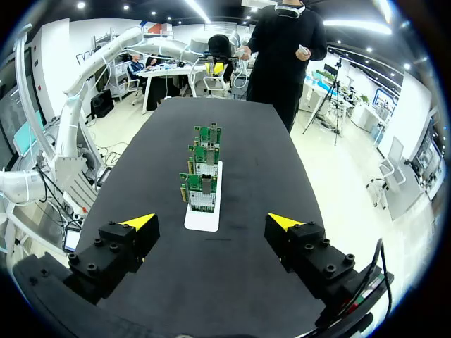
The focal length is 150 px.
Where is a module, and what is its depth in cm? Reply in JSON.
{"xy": [198, 189], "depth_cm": 26.4}
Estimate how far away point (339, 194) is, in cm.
129.0
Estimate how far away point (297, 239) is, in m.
0.068
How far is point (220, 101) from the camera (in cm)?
81.0
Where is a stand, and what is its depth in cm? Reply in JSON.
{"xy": [198, 221], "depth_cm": 33.1}
